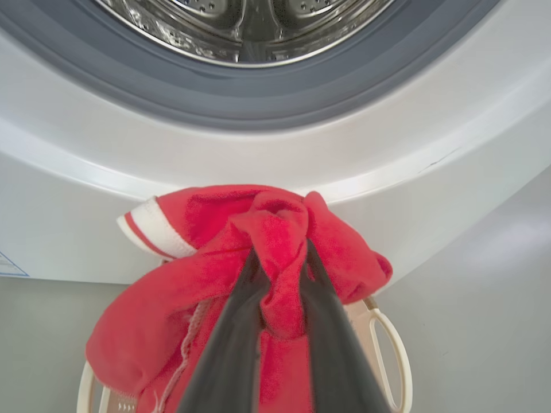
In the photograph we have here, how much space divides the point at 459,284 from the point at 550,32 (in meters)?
0.513

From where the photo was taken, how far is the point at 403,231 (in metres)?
0.289

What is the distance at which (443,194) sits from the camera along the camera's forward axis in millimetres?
242

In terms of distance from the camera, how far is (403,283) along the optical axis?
1.692ft

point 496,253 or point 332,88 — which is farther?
point 496,253

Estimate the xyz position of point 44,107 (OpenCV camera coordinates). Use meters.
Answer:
(-0.155, -0.066, 0.183)

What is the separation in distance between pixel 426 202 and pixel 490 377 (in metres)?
0.405

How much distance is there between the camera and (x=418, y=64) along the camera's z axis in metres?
0.167

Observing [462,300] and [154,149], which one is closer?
[154,149]

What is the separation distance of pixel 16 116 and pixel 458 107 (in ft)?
1.007

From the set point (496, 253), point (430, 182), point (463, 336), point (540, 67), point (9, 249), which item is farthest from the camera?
point (496, 253)

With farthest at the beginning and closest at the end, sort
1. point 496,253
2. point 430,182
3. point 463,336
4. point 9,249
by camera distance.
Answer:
point 496,253 > point 463,336 > point 9,249 > point 430,182

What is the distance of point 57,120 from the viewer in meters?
0.192

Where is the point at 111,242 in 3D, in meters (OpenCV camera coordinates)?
(-0.168, 0.038, 0.289)

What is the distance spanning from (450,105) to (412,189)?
0.240 feet

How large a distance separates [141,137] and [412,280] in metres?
0.517

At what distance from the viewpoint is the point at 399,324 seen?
0.466 meters

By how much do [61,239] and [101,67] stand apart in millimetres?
189

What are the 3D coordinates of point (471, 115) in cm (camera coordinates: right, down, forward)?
(14.1, -6.6, 19.2)

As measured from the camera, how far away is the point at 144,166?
0.232 m

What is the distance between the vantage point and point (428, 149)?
0.213 m

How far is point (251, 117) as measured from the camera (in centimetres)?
19.9

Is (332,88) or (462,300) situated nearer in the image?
(332,88)
